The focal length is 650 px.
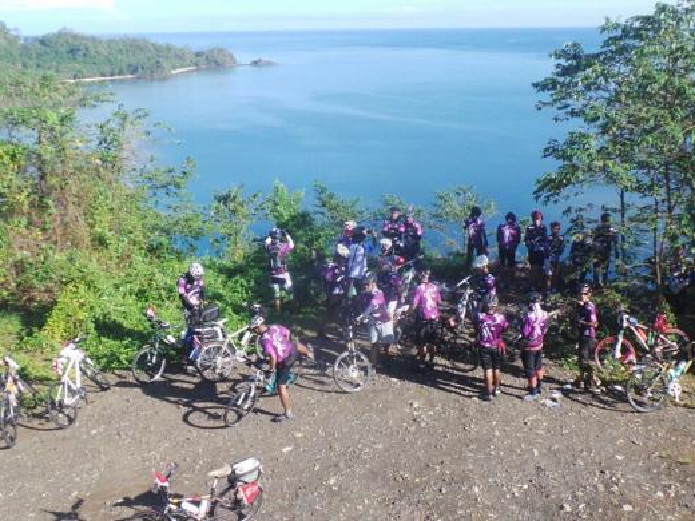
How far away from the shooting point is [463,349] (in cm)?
1058

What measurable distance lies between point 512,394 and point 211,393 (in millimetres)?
4483

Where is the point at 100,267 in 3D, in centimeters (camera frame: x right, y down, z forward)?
(-508, 15, 1373)

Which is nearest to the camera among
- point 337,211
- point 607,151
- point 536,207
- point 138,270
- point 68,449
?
point 68,449

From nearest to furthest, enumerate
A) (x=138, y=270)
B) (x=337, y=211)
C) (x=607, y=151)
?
(x=607, y=151) → (x=138, y=270) → (x=337, y=211)

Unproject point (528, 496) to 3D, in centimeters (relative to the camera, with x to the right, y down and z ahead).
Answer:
(205, 266, 726)

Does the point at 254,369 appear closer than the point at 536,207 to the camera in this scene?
Yes

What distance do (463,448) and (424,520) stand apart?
147 centimetres

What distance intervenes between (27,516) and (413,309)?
20.6 feet

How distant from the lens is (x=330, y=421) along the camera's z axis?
9068 mm

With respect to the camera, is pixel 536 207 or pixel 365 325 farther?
pixel 536 207

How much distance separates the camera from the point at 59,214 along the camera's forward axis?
14.6 meters

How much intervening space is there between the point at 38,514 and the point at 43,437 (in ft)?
5.51

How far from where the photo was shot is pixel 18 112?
15653 millimetres

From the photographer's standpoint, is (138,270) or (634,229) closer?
(634,229)

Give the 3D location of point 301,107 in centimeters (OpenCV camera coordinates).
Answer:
(-515, -1730, 7402)

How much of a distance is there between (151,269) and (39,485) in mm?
6435

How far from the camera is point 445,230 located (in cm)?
1755

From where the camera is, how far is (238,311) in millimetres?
12440

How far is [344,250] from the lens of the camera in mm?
11563

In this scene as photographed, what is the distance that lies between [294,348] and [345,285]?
3057mm

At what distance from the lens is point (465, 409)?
361 inches

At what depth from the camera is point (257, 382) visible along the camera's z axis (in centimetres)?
912
